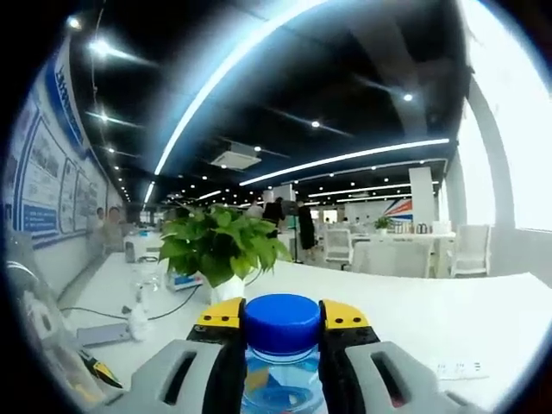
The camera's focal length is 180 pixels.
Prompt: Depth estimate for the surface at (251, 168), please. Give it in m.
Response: Approximately 4.704 m.

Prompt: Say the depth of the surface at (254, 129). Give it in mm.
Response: Approximately 3170 mm.

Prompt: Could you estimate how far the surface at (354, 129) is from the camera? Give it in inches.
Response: Approximately 116.8 in.

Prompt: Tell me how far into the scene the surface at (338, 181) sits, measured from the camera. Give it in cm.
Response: Approximately 490.1 cm.

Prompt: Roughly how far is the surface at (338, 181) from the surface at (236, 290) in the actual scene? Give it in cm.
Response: Approximately 483.3 cm.

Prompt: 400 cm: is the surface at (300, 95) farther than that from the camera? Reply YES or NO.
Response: NO.

